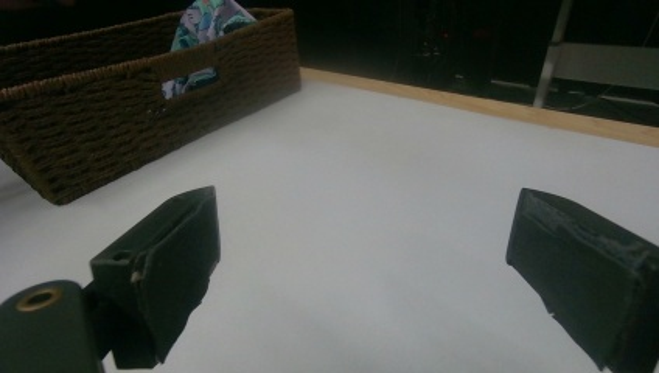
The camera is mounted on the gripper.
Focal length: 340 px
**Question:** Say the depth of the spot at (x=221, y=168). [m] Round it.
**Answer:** The distance between the lens and the spot at (x=221, y=168) is 0.38 metres.

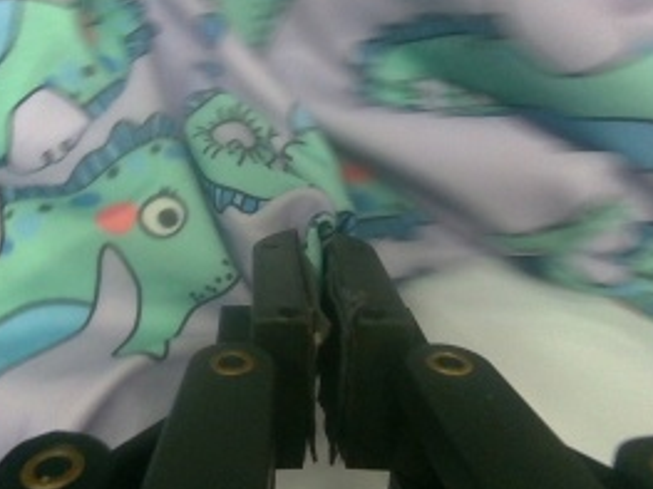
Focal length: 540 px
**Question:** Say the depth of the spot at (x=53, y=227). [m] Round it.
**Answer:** The distance between the lens and the spot at (x=53, y=227) is 0.09 metres.

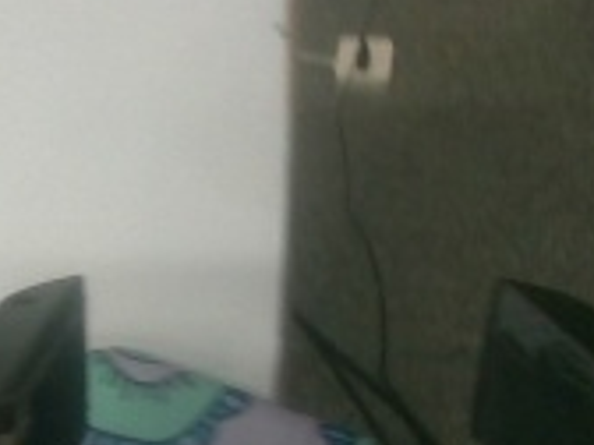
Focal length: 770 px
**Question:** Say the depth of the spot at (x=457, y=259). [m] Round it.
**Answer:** The distance between the lens and the spot at (x=457, y=259) is 0.87 metres.

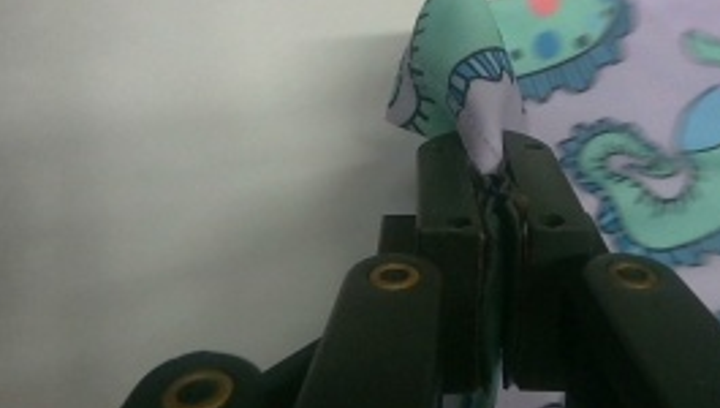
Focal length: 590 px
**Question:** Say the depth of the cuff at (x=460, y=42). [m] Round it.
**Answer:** The distance between the lens and the cuff at (x=460, y=42) is 0.09 metres.

